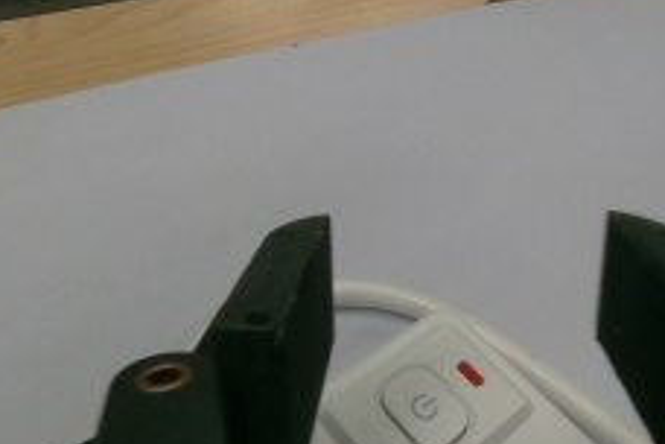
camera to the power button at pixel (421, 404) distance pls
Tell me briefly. Maybe 13.4 cm.
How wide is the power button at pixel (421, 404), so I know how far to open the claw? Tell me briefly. The power button at pixel (421, 404): about 1.8 cm.
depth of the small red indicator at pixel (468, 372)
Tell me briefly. The small red indicator at pixel (468, 372) sits about 14.1 cm away.
